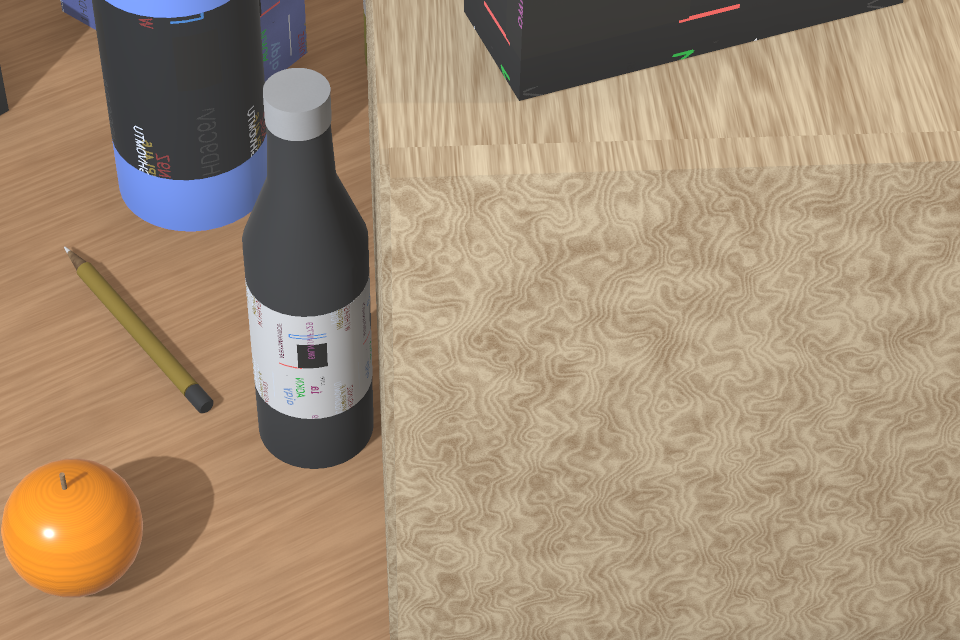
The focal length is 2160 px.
**Question:** What is the true 3D distance from the pen at <142, 334> to the bottle at <308, 286>?
**Answer:** They're about 18.0 centimetres apart.

**Question:** So how far away from us is the bottle at <308, 286> in this picture?
**Answer:** Roughly 100.9 centimetres from the viewpoint.

**Question:** I'm trying to tell which is farther from the camera, the pen at <142, 334> or the point at <487, 160>.
**Answer:** The pen at <142, 334> sits farther back.

**Question:** distance camera the point at <739, 185>
**Answer:** 79.9 centimetres.

**Question:** Estimate how far from the lens the point at <271, 338> is.
**Answer:** Somewhere near 104.3 centimetres.

